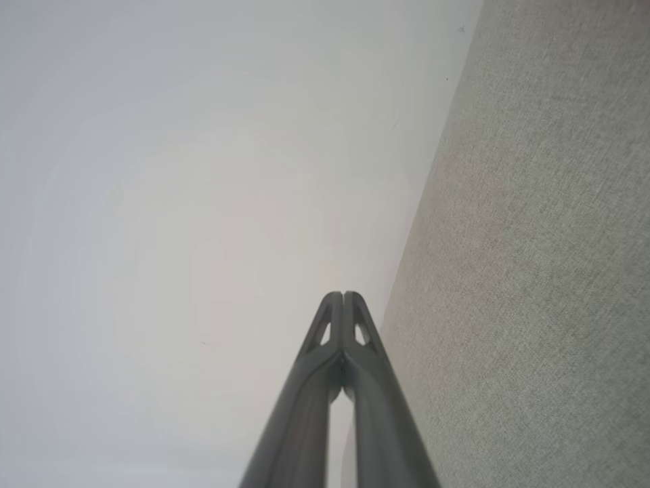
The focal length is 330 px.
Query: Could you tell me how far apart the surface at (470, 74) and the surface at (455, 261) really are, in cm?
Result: Straight line: 17.2 centimeters.
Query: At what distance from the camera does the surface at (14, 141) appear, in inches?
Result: I'd estimate 17.7 inches.
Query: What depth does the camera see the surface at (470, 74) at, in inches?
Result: Depth: 11.5 inches.
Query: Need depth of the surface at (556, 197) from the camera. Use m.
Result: 0.166 meters.
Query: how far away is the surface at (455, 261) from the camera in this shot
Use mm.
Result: 262 millimeters or so.
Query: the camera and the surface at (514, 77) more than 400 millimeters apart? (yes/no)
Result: no
